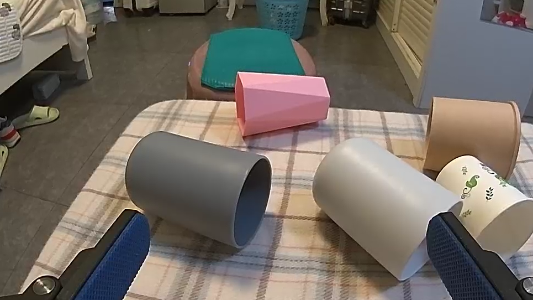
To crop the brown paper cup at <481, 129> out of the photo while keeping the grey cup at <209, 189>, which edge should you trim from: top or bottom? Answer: top
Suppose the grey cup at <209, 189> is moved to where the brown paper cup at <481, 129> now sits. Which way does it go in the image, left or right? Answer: right
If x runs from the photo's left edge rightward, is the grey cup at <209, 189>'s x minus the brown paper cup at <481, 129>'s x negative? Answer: yes
